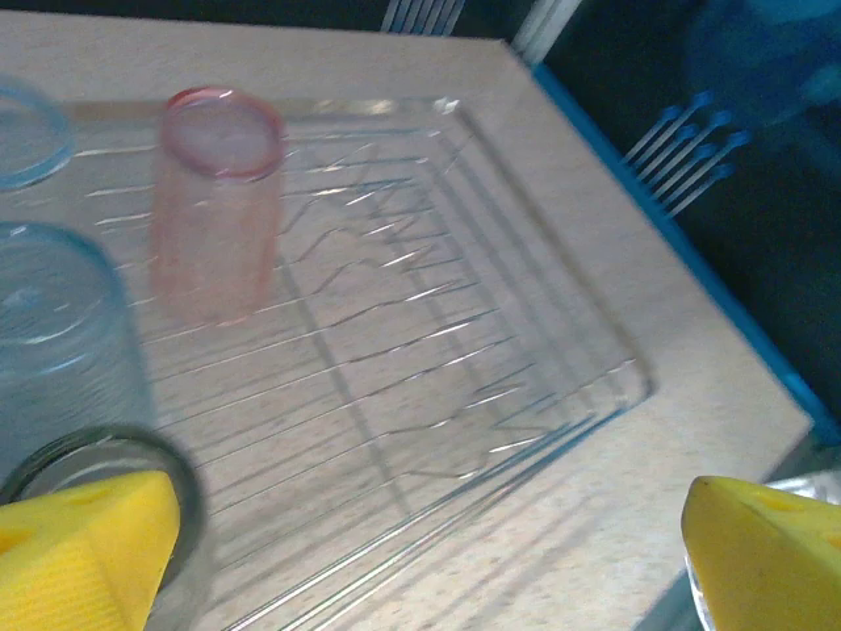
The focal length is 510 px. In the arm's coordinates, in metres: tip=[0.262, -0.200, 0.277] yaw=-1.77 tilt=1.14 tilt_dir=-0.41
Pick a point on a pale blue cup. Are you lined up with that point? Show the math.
Pale blue cup: at (53, 329)
Going straight down, the gripper lands at: (238, 618)
Offset right in the image ≈ -0.100 m
Offset up in the image ≈ 0.073 m
Image right, in the arm's axes = (cos(yaw), sin(yaw)) = (cos(-1.77), sin(-1.77)) = (-0.198, -0.980)
Image up, in the arm's axes = (-sin(yaw), cos(yaw)) = (0.980, -0.198)
Move = offset right * image right + offset up * image up = -0.100 * (-0.198, -0.980) + 0.073 * (0.980, -0.198) = (0.091, 0.084) m
Goal = tip + move = (0.262, -0.200) + (0.091, 0.084) = (0.353, -0.116) m
Distance to move = sqrt(0.091^2 + 0.084^2) = 0.124 m
Lined up (within 0.02 m)? 0.124 >= 0.02, so no
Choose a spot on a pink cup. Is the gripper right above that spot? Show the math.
Pink cup: at (217, 197)
Going straight down, the gripper lands at: (238, 618)
Offset right in the image ≈ -0.065 m
Offset up in the image ≈ 0.172 m
Image right, in the arm's axes = (cos(yaw), sin(yaw)) = (cos(-1.77), sin(-1.77)) = (-0.198, -0.980)
Image up, in the arm's axes = (-sin(yaw), cos(yaw)) = (0.980, -0.198)
Move = offset right * image right + offset up * image up = -0.065 * (-0.198, -0.980) + 0.172 * (0.980, -0.198) = (0.181, 0.030) m
Goal = tip + move = (0.262, -0.200) + (0.181, 0.030) = (0.443, -0.170) m
Distance to move = sqrt(0.181^2 + 0.030^2) = 0.183 m
Lined up (within 0.02 m)? 0.183 >= 0.02, so no
